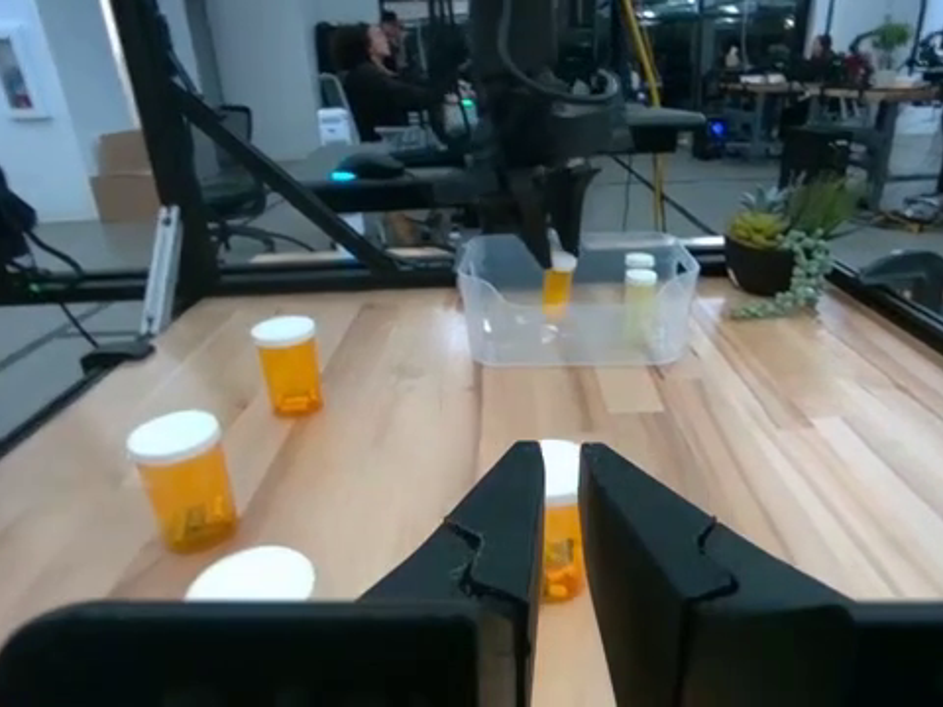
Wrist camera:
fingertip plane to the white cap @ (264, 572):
9.2 cm
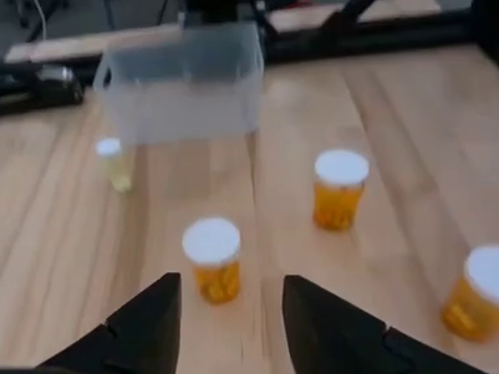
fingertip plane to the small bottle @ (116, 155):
32.0 cm
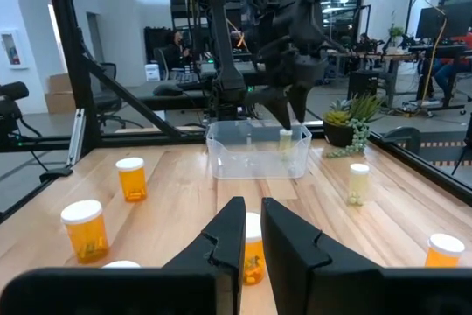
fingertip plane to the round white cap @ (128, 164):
33.7 cm
